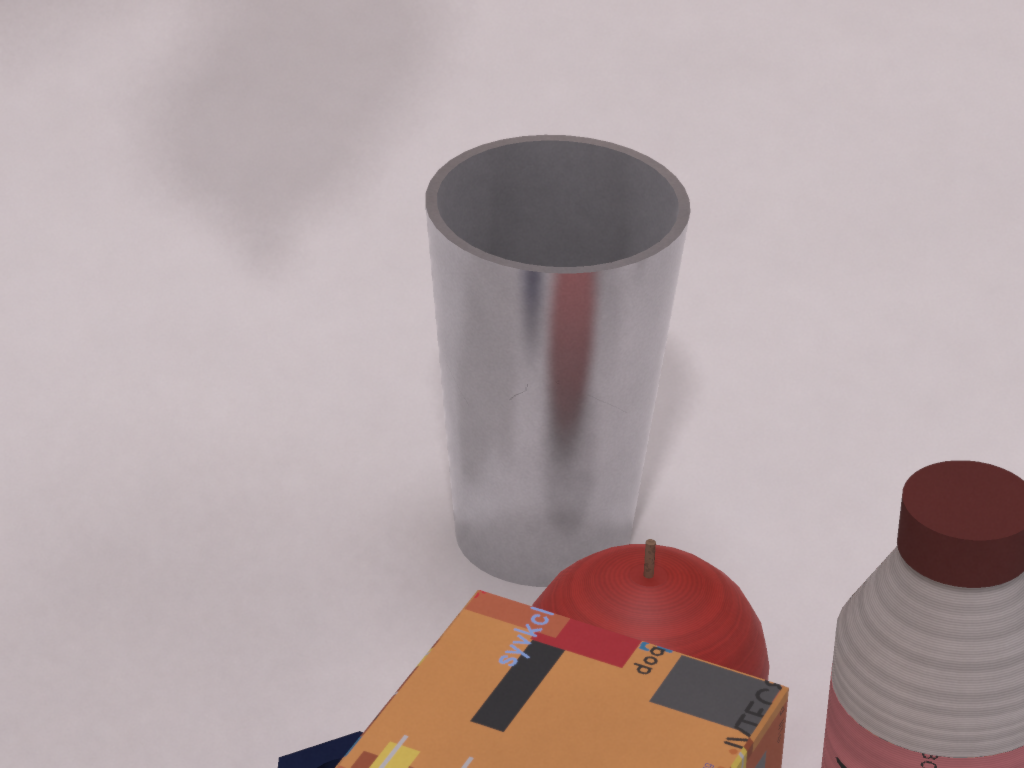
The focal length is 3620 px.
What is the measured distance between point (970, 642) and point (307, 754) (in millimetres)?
178

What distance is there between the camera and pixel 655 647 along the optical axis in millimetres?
692

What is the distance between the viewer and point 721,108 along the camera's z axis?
1.19 meters

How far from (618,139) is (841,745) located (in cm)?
38.9

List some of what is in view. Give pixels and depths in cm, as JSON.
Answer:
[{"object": "cup", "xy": [550, 341], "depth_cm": 92.2}]

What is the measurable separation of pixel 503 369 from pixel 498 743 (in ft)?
0.90

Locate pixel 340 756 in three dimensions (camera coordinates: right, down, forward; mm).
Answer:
(-42, 91, 885)

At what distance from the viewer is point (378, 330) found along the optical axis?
3.537 ft

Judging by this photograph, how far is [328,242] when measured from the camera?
1.12 meters

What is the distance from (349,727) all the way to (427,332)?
185 millimetres

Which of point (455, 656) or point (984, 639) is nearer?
point (455, 656)

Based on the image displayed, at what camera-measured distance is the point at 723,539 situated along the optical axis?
3.272 ft

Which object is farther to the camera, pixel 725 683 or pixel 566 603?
pixel 566 603

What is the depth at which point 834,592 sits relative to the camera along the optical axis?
97.9cm

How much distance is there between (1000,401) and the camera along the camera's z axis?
3.469 feet

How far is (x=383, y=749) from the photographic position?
2.181 feet

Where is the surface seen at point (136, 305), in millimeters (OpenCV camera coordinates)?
(-113, -24, 1085)

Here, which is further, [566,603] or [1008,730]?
[566,603]
